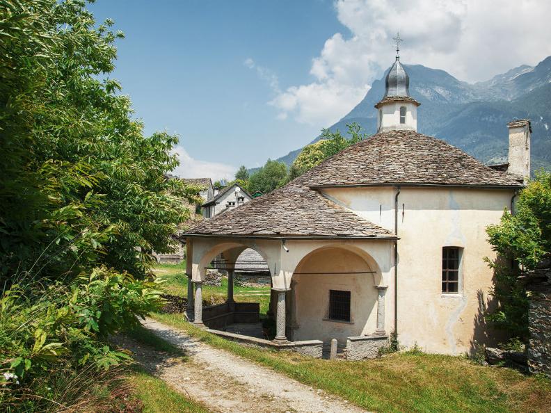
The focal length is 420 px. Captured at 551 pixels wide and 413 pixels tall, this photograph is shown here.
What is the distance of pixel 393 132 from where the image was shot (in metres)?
20.8

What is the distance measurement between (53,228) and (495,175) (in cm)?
1613

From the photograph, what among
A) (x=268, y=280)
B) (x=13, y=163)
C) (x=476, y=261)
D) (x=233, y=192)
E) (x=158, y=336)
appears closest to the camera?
(x=13, y=163)

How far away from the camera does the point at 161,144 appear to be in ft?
39.3

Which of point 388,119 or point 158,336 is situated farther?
point 388,119

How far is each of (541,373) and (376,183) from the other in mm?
7865

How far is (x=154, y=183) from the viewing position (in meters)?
11.7

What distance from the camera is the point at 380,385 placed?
1136cm

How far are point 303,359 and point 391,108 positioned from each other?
44.0 ft

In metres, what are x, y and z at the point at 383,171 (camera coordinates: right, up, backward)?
(4.31, 1.40, -16.86)

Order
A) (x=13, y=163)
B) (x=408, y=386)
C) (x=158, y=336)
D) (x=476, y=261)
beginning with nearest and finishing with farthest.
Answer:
(x=13, y=163), (x=408, y=386), (x=158, y=336), (x=476, y=261)

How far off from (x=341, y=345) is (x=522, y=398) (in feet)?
22.8

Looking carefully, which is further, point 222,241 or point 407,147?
point 407,147

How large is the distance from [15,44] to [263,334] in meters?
15.7

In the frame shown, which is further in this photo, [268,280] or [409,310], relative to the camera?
[268,280]

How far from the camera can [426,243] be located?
16.2 meters

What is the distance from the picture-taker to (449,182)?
52.4 feet

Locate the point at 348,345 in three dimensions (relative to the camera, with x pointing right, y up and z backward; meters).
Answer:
(2.51, -4.76, -14.52)

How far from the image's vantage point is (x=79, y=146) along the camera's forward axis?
7988 millimetres

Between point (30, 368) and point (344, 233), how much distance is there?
11681 mm

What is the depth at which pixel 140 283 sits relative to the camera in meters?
5.93

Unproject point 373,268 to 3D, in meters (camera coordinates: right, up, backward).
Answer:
(3.68, -2.32, -15.93)

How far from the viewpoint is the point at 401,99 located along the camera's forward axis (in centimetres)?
2081
